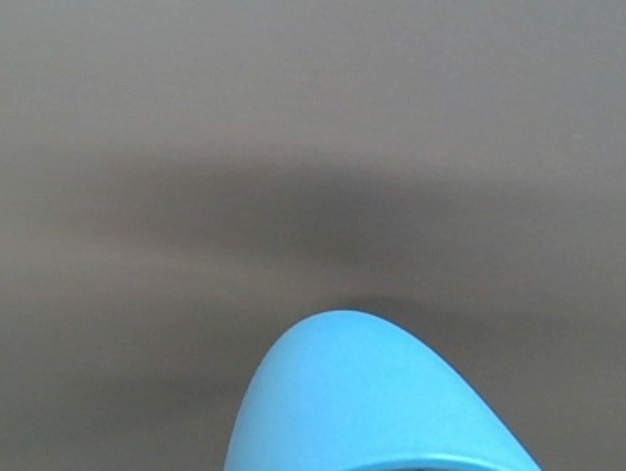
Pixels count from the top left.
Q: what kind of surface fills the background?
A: It's a plain, smooth grey surface with soft, blurry dark patches.
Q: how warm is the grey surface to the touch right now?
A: Can't tell, a photo doesn't show the surface's temperature.
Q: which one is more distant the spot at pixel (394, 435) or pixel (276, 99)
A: That's pixel (276, 99).
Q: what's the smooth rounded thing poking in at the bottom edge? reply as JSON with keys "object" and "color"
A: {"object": "smooth part with a rounded tip, possibly part of the gripper", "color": "light blue"}
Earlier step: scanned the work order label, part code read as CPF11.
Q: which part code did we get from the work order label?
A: CPF11
